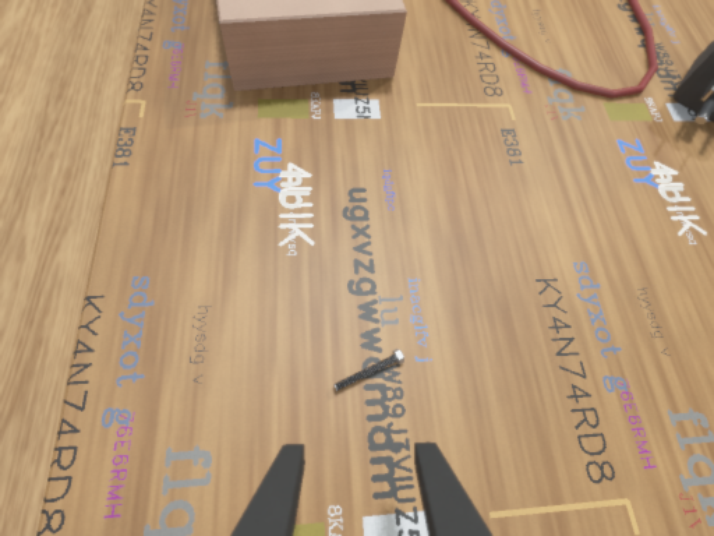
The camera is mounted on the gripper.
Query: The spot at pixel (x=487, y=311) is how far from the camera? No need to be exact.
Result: about 16 cm
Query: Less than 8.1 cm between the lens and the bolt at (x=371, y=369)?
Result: no
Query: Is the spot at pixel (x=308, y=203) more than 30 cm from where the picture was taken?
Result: no
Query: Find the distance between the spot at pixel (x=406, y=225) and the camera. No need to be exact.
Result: about 17 cm
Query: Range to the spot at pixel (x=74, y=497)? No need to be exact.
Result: about 12 cm
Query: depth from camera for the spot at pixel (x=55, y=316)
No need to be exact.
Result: about 75 cm
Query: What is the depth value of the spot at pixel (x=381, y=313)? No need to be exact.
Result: about 16 cm
